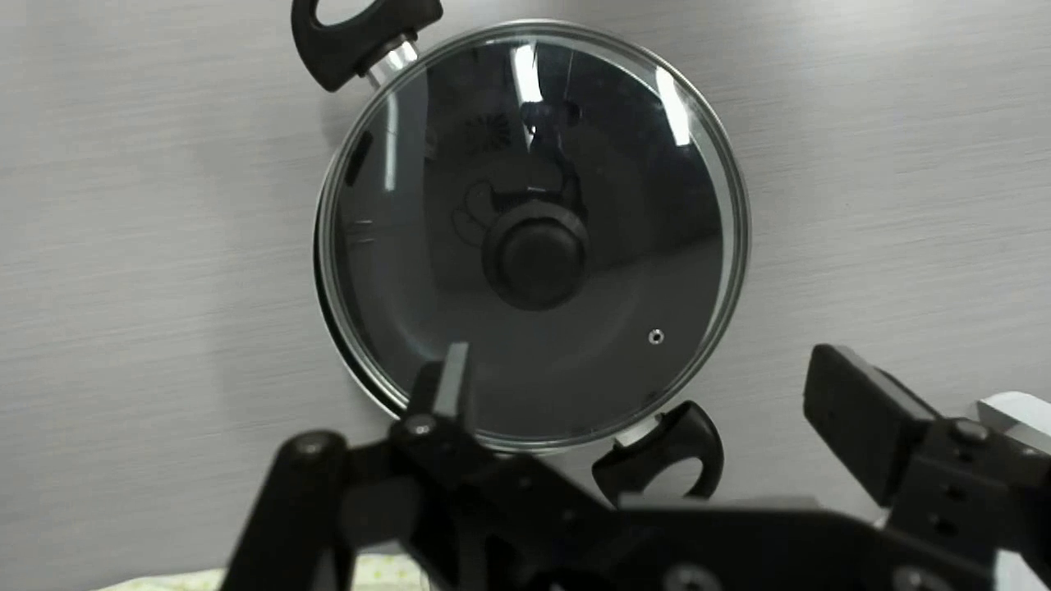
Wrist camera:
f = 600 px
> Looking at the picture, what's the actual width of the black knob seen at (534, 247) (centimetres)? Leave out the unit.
5.4
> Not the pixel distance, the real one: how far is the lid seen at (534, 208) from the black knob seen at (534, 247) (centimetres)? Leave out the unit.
2.3
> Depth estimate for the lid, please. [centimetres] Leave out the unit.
30.7
